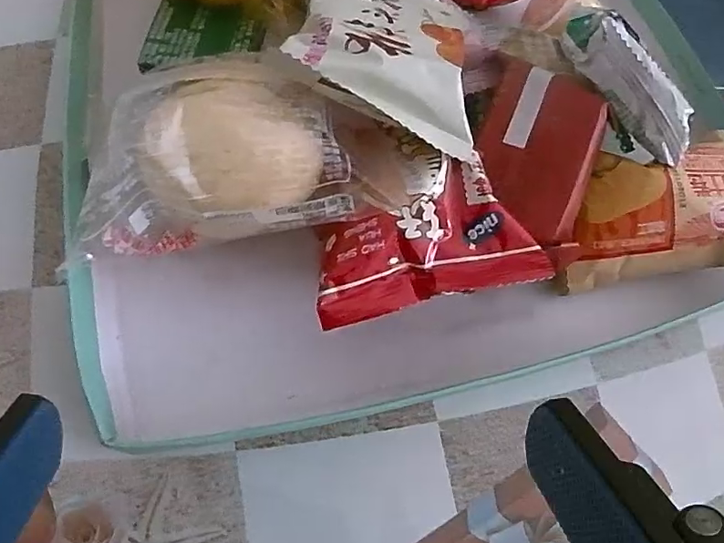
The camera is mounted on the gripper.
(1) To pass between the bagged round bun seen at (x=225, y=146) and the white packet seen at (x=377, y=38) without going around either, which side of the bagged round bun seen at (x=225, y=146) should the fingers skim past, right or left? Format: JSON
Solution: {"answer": "right"}
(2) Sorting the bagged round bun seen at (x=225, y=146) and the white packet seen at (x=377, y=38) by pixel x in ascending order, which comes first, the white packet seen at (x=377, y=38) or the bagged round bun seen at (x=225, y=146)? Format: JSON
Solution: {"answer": "the bagged round bun"}
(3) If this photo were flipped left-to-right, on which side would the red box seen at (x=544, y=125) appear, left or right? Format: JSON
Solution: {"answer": "left"}
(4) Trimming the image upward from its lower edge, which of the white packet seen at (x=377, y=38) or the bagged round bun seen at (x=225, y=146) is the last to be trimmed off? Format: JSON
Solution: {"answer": "the white packet"}
